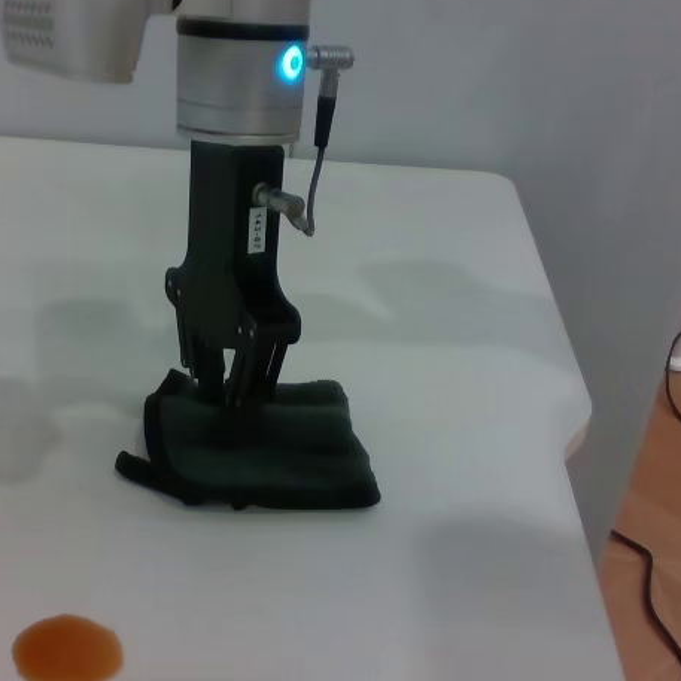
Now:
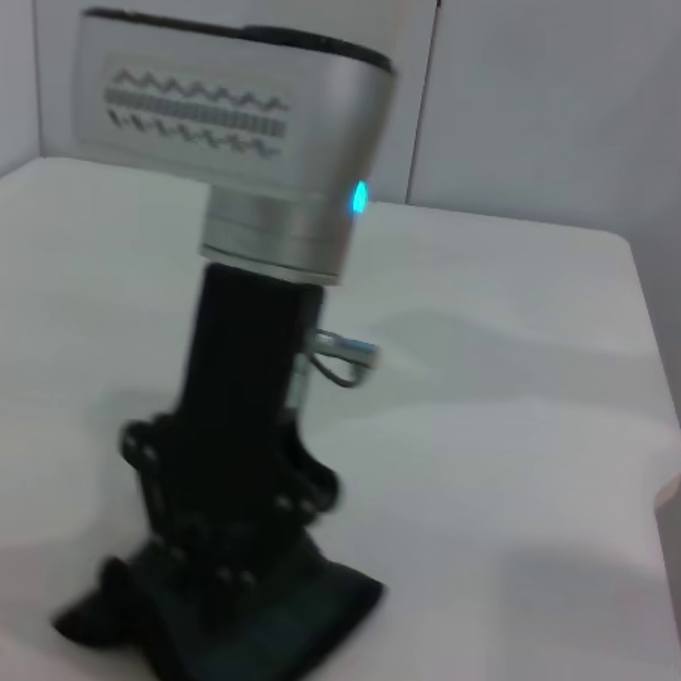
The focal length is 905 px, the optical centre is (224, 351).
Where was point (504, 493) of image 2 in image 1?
[416, 463]
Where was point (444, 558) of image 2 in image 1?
[362, 540]
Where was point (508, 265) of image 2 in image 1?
[399, 217]
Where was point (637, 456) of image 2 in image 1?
[542, 409]
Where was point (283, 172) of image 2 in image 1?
moved
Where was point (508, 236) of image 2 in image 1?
[397, 185]
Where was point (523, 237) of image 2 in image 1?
[411, 186]
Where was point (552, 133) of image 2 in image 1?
[432, 76]
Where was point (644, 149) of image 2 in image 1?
[523, 88]
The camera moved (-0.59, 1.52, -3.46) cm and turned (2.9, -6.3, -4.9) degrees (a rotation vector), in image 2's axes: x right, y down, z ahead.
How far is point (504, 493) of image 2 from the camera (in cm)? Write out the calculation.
In image 1: (416, 463)
Lens distortion: small
With the camera's turn undone = (416, 463) rotated by (-2.9, 6.3, 4.9) degrees = (512, 535)
Parallax in y = 535 - 493 = 42 px
Pixels from centre = 535 - 351 = 184 px
Depth = (focal length × move down - pixels from centre × move ahead) / parallax = (905 × 1.52 - 184 × (-3.46)) / 42 = (1375.6 - (-636.64)) / 42 = 2012.24 / 42 = 47.9 cm
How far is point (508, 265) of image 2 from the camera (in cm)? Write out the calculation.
In image 1: (399, 217)
Lens distortion: small
With the camera's turn undone = (399, 217) rotated by (-2.9, 6.3, 4.9) degrees = (513, 280)
Parallax in y = 280 - 265 = 15 px
Pixels from centre = 280 - 351 = -71 px
Depth = (focal length × move down - pixels from centre × move ahead) / parallax = (905 × 1.52 - (-71) × (-3.46)) / 15 = (1375.6 - 245.66) / 15 = 1129.94 / 15 = 75.3 cm
